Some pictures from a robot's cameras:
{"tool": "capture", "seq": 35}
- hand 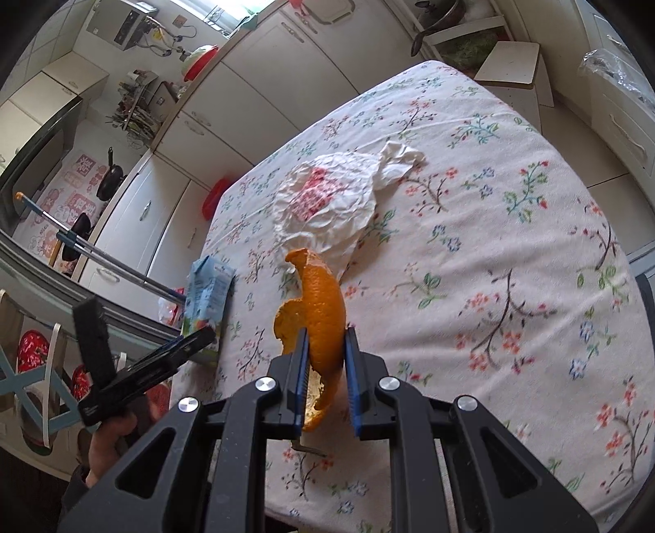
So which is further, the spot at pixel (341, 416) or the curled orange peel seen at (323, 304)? The spot at pixel (341, 416).
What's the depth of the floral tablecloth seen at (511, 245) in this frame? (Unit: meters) 0.115 m.
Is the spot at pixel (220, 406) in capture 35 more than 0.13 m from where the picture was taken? No.
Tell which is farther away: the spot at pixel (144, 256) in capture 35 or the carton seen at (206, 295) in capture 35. The spot at pixel (144, 256) in capture 35.
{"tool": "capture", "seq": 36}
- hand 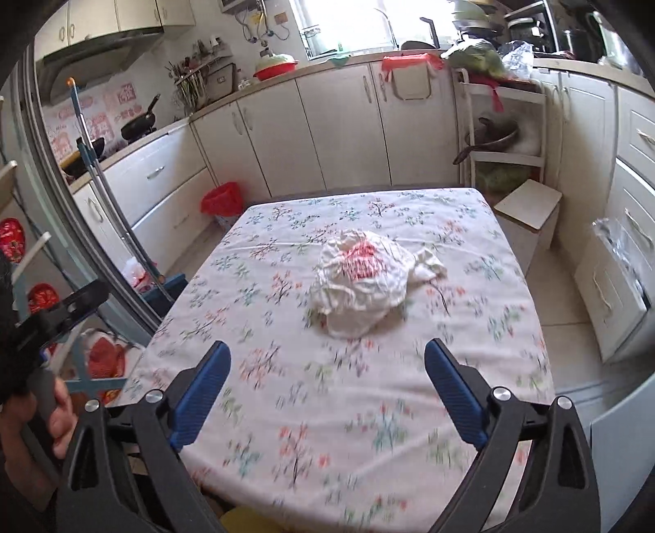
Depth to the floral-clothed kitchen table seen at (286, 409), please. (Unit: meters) 0.205 m.
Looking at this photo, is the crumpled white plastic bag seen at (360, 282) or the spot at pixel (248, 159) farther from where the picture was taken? The spot at pixel (248, 159).
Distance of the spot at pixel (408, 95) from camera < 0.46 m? No.
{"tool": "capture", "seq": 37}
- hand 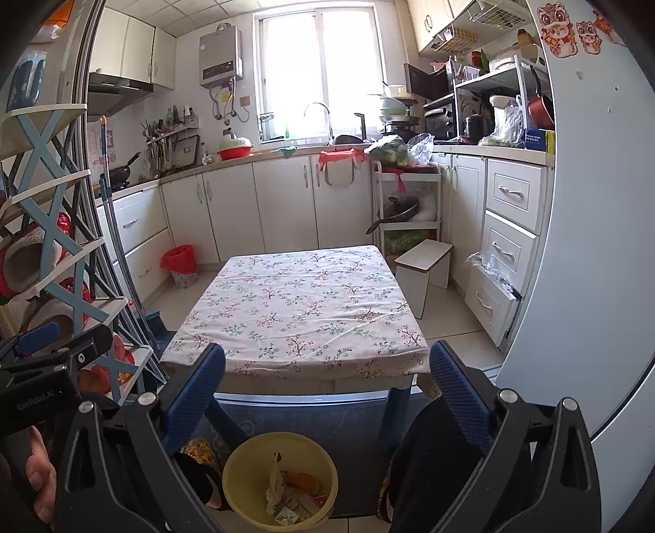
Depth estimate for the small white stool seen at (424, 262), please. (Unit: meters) 1.063 m.
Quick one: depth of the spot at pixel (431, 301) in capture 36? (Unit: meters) 0.256 m.
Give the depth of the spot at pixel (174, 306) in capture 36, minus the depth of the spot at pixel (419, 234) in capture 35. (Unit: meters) 0.194 m.
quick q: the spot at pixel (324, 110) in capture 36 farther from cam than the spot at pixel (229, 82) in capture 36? No.
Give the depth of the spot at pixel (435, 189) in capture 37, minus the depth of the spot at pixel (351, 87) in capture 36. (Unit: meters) 0.378 m.
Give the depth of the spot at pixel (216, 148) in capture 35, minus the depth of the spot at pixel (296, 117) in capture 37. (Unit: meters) -0.569 m.
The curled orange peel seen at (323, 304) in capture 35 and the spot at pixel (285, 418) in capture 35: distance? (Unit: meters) 0.058 m.
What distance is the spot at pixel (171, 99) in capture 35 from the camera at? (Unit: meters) 1.190 m.
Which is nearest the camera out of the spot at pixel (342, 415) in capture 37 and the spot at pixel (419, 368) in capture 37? The spot at pixel (419, 368) in capture 37.
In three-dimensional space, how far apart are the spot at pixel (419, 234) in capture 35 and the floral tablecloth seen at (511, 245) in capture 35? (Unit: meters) 0.065 m.
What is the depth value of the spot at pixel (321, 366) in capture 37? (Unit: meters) 0.385 m.
